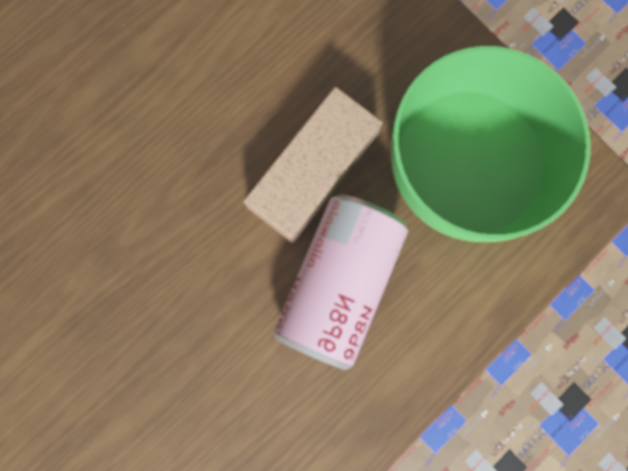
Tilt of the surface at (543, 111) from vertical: 9°
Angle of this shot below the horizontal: 84°
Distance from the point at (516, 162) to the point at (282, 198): 20 cm
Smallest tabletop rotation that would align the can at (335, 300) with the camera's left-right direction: 67°
